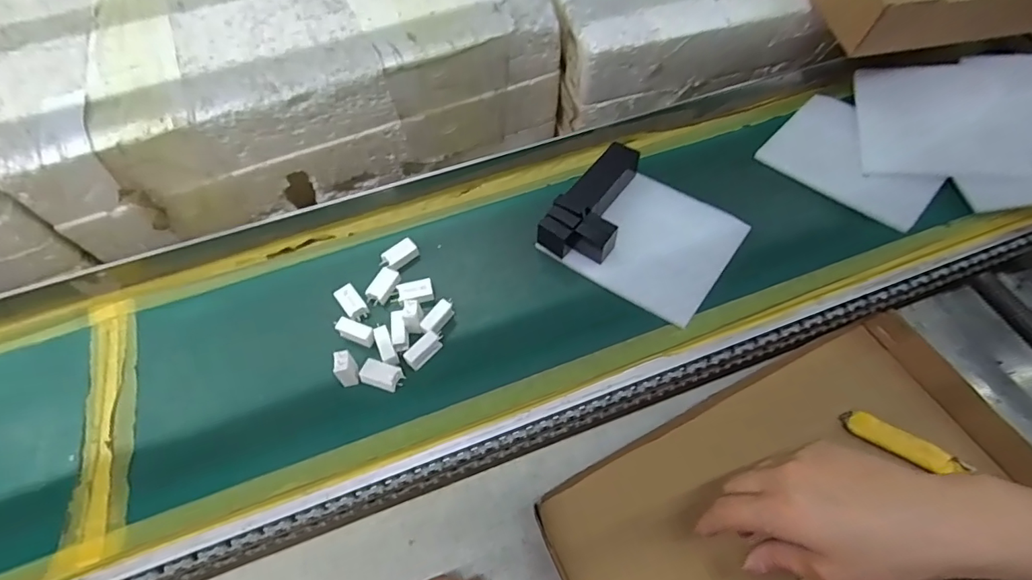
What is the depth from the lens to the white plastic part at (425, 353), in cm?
33.2
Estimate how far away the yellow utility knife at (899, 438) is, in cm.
39.0
